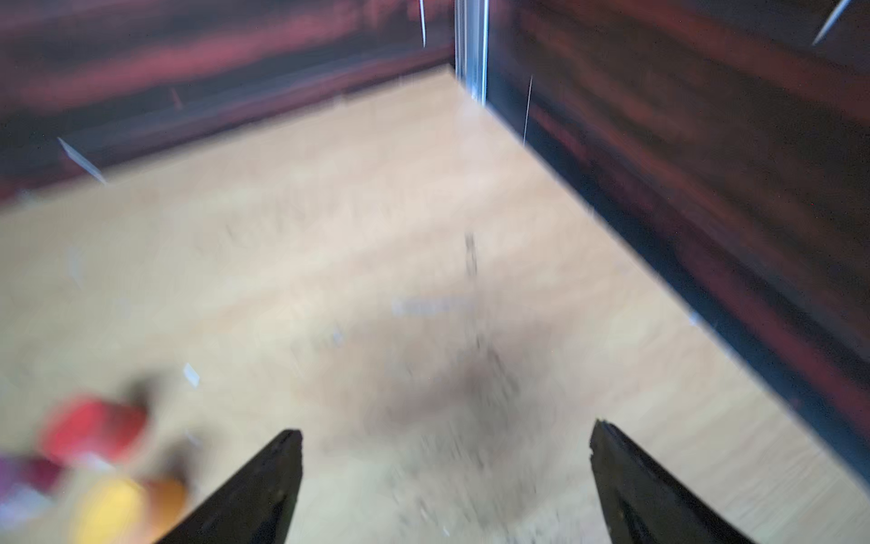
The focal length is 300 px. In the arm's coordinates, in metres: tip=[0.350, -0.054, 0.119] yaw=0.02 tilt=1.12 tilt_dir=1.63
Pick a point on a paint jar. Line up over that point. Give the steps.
Paint jar: pixel (95, 429)
Spot straight below the gripper: (456, 478)
Gap right in the image ~ -0.212 m
Gap up in the image ~ 0.019 m
Image right, in the arm's axes = (cos(yaw), sin(yaw)) = (cos(0.02), sin(0.02)) = (1.000, 0.020)
Image up, in the arm's axes = (-sin(yaw), cos(yaw)) = (-0.020, 1.000)
Move = gap right * image right + gap up * image up = -0.212 * (1.000, 0.020) + 0.019 * (-0.020, 1.000) = (-0.212, 0.015) m
Goal = tip + move = (0.350, -0.054) + (-0.212, 0.015) = (0.138, -0.039) m
Distance to move = sqrt((-0.212)**2 + 0.015**2) = 0.213 m
Lined up already (within 0.02 m)? 0.213 >= 0.02, so no
